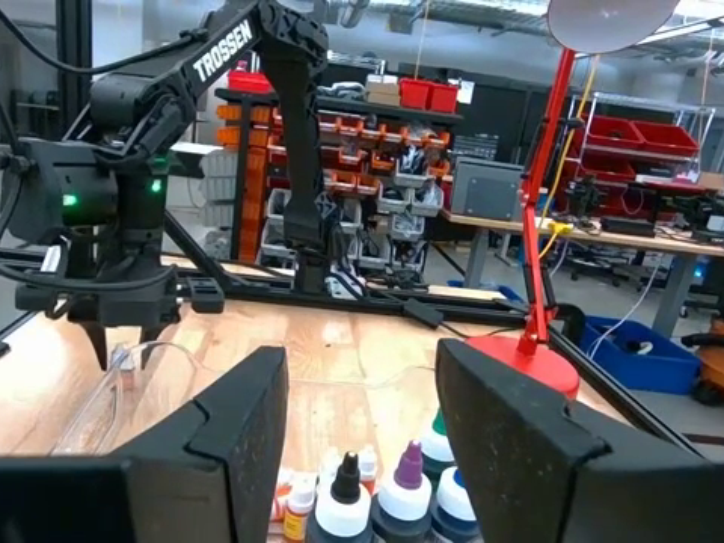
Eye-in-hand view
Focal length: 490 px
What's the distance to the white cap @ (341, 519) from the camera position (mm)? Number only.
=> 246
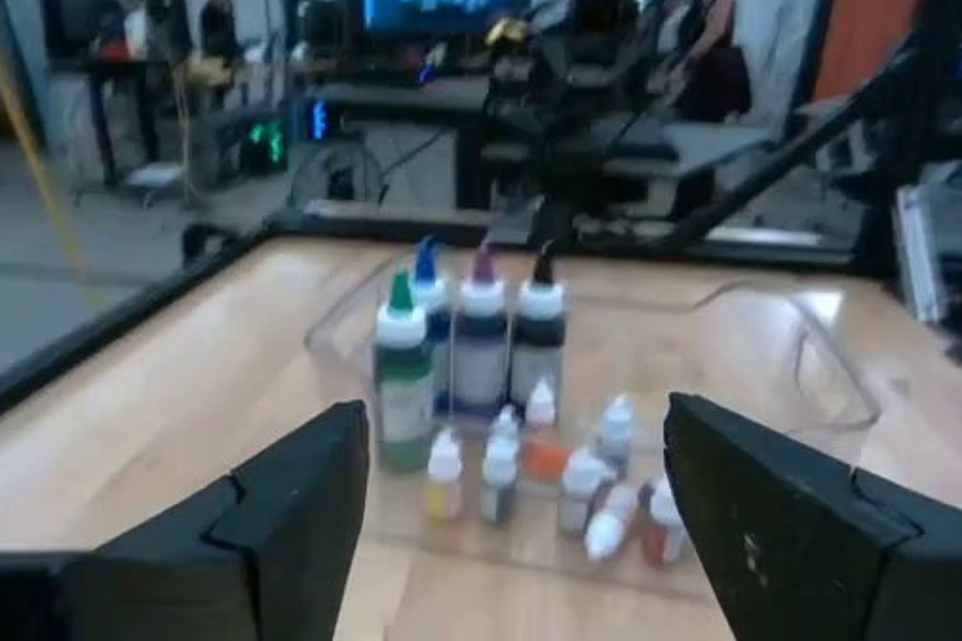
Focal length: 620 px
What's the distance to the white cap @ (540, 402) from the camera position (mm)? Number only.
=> 388
